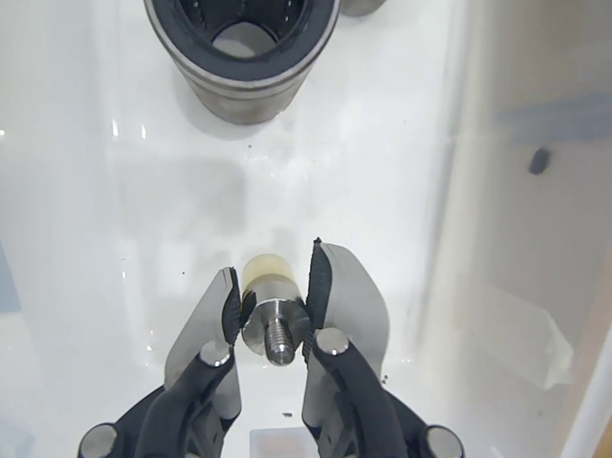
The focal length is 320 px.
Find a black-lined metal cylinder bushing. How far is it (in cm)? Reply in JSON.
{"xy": [241, 11], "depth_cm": 12.2}
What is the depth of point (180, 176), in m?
0.155
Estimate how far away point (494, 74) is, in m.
0.137
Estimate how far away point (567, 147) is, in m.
0.104
